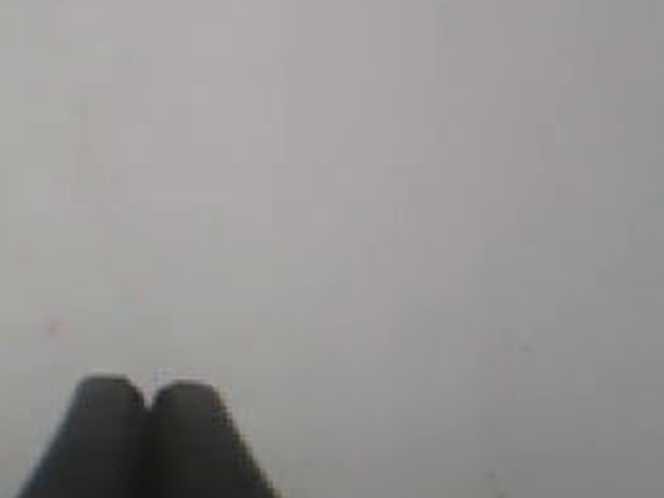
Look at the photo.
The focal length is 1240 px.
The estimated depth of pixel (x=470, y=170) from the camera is 28.8 centimeters.
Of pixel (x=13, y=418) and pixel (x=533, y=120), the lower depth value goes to pixel (x=13, y=418).
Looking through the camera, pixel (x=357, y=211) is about 27.8 centimeters away.
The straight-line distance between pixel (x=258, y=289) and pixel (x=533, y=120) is 7.8 centimeters.
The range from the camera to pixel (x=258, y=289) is 26.8 centimeters.
